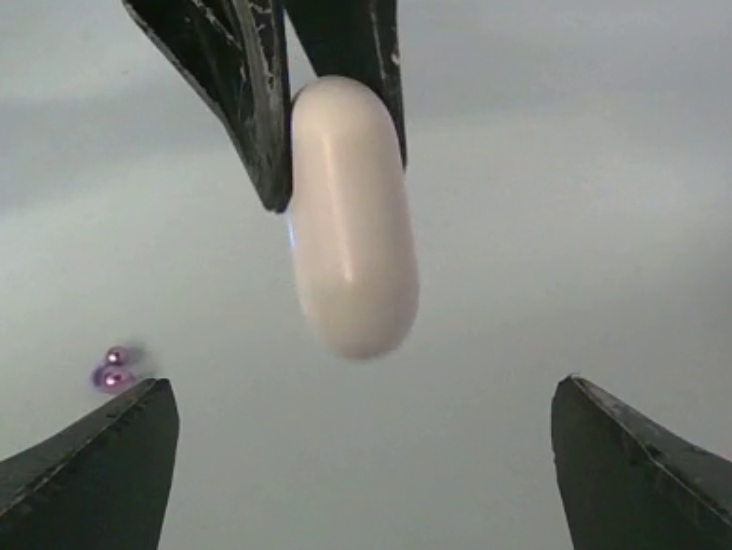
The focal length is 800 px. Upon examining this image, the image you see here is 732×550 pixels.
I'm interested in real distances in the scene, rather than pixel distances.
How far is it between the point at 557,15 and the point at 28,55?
15.82 inches

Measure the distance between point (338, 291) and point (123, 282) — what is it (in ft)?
1.14

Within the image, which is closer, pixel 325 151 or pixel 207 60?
pixel 325 151

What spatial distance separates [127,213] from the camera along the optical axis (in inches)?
20.45

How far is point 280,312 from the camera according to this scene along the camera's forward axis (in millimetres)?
497

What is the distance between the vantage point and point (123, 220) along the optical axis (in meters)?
0.52

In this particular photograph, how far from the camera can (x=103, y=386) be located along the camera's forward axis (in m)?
0.46

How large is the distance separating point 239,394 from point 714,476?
39.5cm

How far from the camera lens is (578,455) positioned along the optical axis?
0.13m

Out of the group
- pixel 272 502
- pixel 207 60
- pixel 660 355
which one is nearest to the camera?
pixel 207 60

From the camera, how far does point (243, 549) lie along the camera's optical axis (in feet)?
1.41

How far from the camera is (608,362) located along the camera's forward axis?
0.51m

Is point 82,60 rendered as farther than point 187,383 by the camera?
Yes

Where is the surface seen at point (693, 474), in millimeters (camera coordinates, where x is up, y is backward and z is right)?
(-24, -96, 40)

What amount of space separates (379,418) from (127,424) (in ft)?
1.19

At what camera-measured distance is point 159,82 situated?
57.2 cm

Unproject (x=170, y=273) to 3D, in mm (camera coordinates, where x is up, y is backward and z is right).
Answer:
(1, -502, -123)

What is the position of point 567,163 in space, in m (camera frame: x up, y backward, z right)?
(0.079, -0.575, 0.143)

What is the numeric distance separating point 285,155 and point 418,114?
1.341ft

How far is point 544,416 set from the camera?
1.586 ft

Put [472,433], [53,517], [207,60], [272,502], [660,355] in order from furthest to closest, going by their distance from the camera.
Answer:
[660,355]
[472,433]
[272,502]
[207,60]
[53,517]

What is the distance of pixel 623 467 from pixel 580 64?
56.2 centimetres

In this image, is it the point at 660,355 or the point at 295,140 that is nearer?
the point at 295,140
